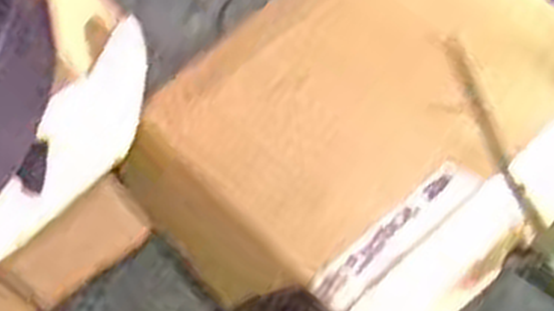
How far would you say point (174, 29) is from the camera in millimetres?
923

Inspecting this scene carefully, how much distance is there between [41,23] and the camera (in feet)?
2.40

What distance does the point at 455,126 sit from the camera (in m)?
0.79

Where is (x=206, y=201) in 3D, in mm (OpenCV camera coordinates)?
(-46, 30, 782)

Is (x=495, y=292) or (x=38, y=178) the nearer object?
(x=38, y=178)

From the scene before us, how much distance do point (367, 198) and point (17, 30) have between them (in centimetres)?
24.5

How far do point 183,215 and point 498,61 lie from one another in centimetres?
23.4

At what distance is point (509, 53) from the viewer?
2.627 feet

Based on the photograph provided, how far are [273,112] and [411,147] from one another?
0.09 m

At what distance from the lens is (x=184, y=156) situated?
2.579 ft

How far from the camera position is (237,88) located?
0.80 meters

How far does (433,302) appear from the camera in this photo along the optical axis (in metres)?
0.81

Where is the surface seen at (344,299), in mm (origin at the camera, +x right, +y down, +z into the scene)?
(42, 89, 746)

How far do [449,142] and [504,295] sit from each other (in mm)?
114

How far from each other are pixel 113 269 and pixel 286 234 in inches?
4.39

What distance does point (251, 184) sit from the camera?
0.77m

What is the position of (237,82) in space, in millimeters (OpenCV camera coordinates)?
(-26, -49, 803)

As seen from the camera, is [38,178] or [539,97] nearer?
[38,178]

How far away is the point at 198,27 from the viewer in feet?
2.94

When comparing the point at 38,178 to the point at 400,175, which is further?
the point at 400,175

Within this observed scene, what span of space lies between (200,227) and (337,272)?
10.0 cm
